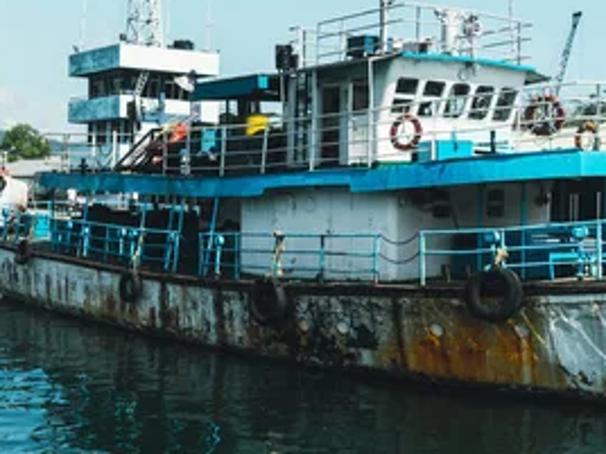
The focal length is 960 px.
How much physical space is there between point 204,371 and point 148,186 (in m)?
5.50

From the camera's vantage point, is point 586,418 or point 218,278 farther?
point 218,278

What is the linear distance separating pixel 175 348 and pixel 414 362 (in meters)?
6.21

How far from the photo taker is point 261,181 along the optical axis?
19.4 meters

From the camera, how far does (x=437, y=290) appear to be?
15.8 metres

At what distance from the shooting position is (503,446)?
13.8 metres

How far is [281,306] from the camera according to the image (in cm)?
1785

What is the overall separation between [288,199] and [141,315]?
15.7 feet

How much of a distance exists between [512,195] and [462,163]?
203 cm

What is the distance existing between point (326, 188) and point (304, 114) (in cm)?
189

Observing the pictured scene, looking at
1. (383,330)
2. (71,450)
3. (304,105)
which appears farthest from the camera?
(304,105)

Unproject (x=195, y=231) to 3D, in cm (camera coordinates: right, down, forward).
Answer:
(-262, 10, 2312)

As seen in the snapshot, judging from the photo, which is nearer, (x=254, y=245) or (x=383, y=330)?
(x=383, y=330)

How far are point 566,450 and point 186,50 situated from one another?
3281 centimetres

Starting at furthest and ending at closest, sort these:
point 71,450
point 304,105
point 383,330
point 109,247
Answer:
point 109,247 > point 304,105 > point 383,330 > point 71,450

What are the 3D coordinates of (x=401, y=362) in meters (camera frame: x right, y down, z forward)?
(1.68, 2.32, 16.71)

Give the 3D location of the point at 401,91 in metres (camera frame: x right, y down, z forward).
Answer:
(1.89, -2.62, 18.40)

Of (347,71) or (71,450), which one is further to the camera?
(347,71)

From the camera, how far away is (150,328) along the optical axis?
21.5m

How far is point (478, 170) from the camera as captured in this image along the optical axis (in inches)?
633

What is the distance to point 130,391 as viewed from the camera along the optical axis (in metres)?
17.1

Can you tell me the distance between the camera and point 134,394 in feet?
55.7

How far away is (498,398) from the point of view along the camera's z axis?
51.9ft
